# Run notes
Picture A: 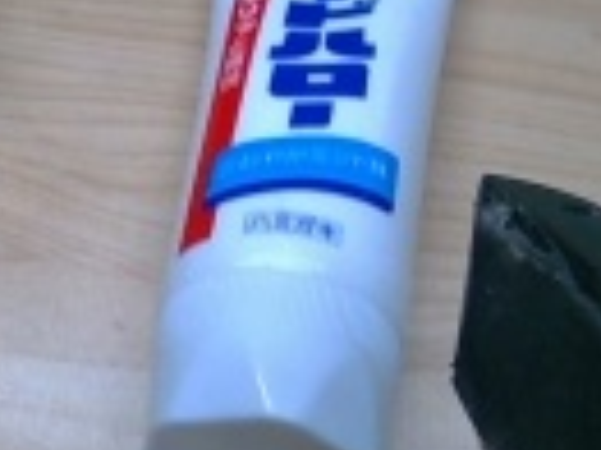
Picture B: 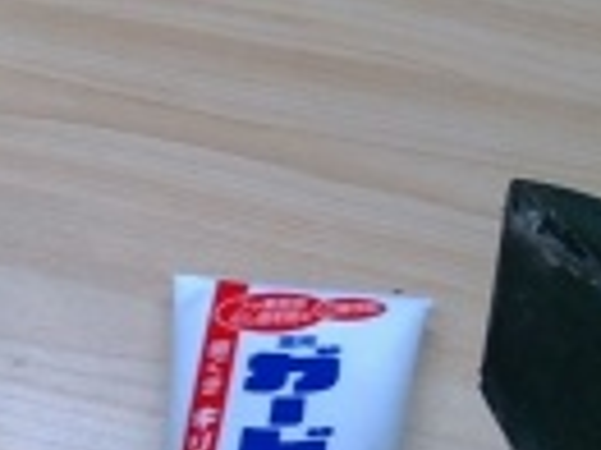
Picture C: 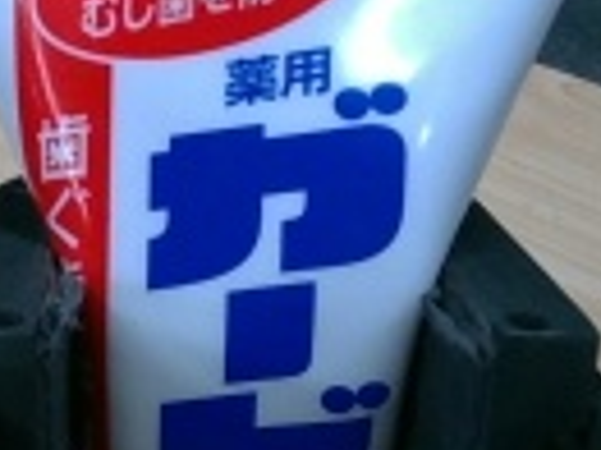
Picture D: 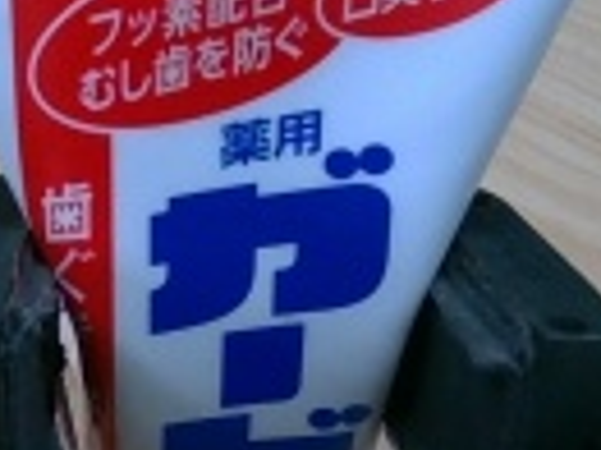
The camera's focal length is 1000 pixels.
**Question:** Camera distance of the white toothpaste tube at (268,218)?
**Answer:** approximately 3.1 in

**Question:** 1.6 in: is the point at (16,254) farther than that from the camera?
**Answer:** yes

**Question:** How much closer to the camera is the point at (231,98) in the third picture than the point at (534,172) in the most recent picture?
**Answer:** 8.1 in

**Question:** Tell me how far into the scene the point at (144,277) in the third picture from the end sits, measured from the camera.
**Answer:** approximately 10.0 in

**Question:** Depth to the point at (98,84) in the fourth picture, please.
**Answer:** approximately 2.8 in

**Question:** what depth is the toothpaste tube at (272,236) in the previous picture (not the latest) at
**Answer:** approximately 3.2 in

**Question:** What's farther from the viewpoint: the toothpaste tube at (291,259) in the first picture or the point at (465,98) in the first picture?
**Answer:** the point at (465,98) in the first picture

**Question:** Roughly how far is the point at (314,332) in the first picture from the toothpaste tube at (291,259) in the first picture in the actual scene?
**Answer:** approximately 0.5 in

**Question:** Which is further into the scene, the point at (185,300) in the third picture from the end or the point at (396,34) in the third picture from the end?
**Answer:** the point at (396,34) in the third picture from the end

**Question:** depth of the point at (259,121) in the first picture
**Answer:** approximately 6.8 in

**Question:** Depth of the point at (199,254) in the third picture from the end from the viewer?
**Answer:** approximately 10.2 in

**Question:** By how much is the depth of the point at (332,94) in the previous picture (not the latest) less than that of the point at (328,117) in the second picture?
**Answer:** 8.4 in

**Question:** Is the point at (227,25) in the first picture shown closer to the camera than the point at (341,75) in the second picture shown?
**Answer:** yes

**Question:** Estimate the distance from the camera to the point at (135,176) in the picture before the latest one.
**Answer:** approximately 3.1 in

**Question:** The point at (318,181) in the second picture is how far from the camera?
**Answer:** approximately 10.9 in

